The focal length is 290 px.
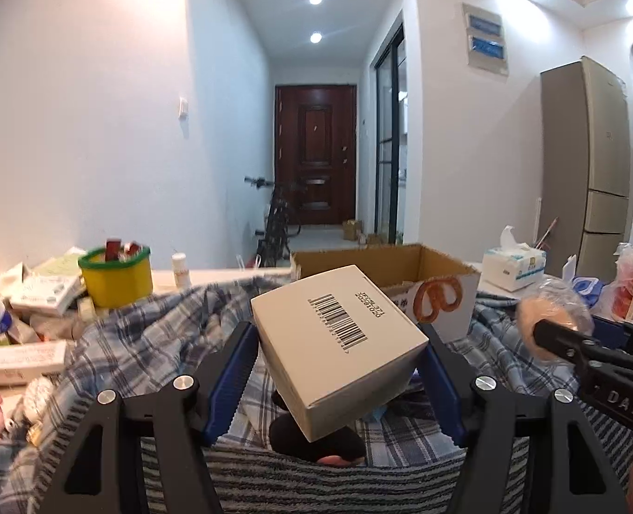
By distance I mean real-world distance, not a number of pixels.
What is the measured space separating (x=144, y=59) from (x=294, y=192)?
341.5 centimetres

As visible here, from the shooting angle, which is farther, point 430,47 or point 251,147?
point 251,147

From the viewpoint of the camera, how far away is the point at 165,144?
1.062m

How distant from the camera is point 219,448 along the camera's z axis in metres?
0.148

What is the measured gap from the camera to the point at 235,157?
2.139 m

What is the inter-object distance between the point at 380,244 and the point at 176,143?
7.720 ft

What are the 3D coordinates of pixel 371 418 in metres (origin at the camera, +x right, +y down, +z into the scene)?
(0.044, 0.138, 0.213)

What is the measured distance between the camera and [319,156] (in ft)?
13.042

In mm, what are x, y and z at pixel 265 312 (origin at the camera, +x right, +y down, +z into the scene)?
(-19, 20, 103)

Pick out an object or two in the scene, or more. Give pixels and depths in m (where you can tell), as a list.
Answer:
- bagged bun (551, 309): 0.143 m
- yellow-green tub (116, 279): 0.386 m
- open cardboard box (363, 263)
- barcode (340, 346): 0.091 m

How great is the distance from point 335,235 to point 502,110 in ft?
8.844

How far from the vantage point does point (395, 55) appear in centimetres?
205.0

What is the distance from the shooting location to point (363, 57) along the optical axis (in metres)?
3.043

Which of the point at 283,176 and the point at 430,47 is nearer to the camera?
the point at 430,47

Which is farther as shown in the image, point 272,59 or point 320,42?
point 272,59

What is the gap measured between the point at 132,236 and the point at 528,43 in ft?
8.381

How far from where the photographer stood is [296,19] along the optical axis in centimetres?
205.8

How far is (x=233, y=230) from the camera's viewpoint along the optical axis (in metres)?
2.151
